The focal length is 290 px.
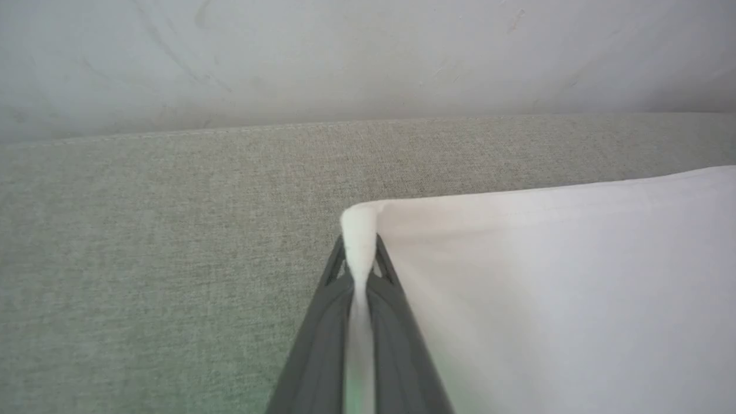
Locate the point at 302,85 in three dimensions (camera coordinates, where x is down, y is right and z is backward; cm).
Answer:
(-10.8, -5.9, -25.3)

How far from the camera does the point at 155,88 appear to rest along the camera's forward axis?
23.7 cm

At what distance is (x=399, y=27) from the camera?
0.212 m

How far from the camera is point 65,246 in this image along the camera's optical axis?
0.442 ft

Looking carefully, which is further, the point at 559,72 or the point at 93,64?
the point at 559,72

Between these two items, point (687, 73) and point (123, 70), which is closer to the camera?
point (123, 70)

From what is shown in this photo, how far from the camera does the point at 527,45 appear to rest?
238mm

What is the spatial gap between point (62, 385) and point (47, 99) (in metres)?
0.252

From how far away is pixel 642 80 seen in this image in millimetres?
295

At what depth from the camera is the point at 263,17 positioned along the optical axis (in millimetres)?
193

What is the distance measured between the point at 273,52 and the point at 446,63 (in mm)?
145

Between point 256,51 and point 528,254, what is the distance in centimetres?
23.5

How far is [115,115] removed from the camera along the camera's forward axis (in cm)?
25.7

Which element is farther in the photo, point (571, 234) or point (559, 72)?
point (559, 72)

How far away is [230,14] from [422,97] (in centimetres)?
17.7

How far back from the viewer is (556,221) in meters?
0.167

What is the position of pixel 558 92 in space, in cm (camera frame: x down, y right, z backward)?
(-12.2, 20.1, -29.8)

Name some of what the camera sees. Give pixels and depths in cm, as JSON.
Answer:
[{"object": "garment", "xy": [559, 277], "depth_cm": 15.7}]
